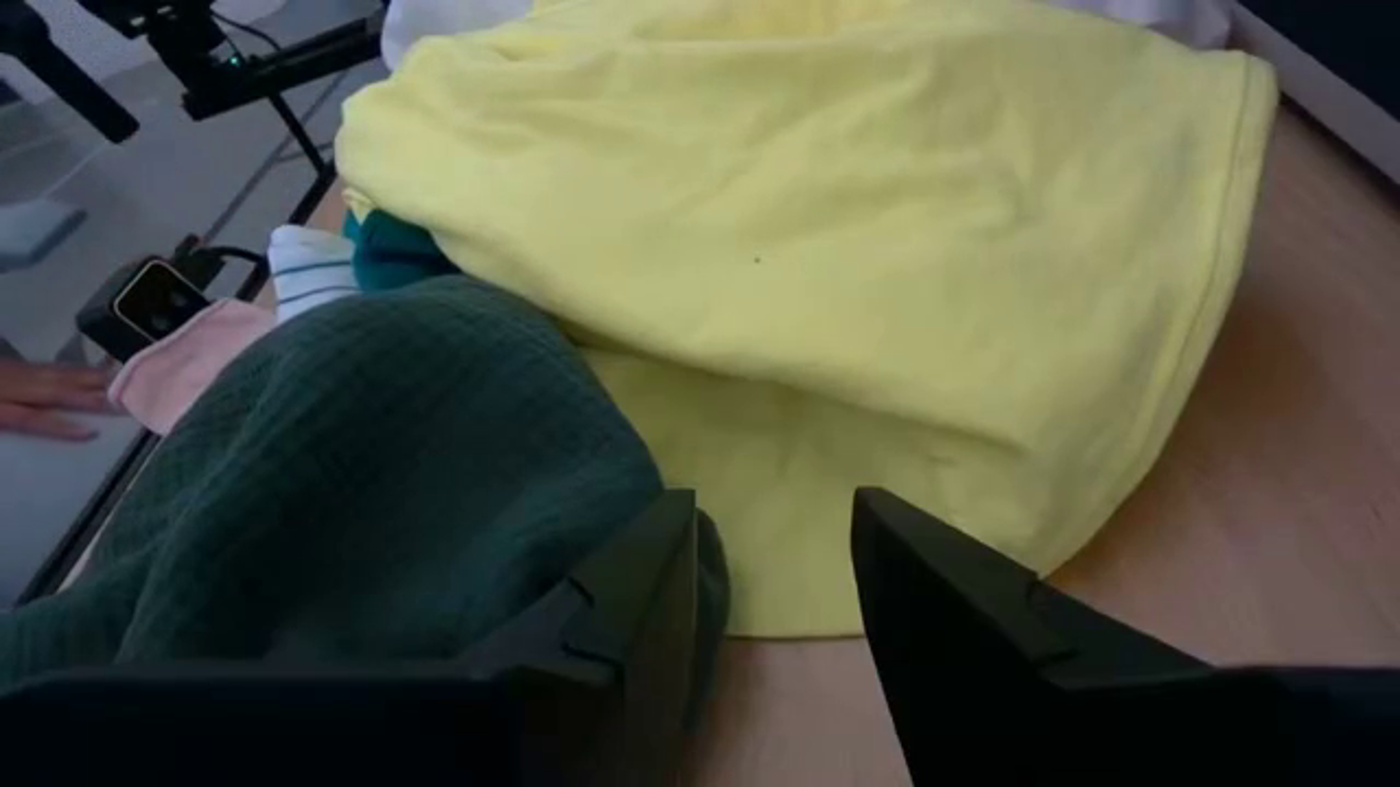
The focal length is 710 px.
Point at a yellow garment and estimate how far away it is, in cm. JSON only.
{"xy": [867, 215], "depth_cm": 20.1}
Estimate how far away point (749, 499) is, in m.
0.216
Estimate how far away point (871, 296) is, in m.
0.186
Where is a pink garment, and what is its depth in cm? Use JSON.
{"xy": [171, 370], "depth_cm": 34.8}
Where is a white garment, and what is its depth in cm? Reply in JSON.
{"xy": [309, 252], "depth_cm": 32.5}
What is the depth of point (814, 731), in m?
0.168
